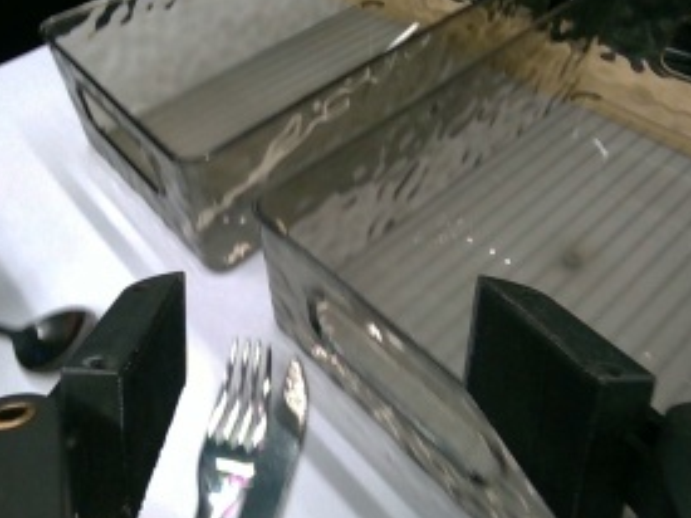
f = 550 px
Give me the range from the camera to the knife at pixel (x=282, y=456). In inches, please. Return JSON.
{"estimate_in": 8.3}
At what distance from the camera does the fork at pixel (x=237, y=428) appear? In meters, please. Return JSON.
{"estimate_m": 0.218}
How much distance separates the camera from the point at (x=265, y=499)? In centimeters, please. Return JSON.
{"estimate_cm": 19.9}
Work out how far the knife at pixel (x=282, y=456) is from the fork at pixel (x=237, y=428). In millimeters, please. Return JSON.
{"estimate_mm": 22}
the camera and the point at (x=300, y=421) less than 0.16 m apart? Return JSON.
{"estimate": false}
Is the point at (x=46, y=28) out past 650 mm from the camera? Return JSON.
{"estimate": false}
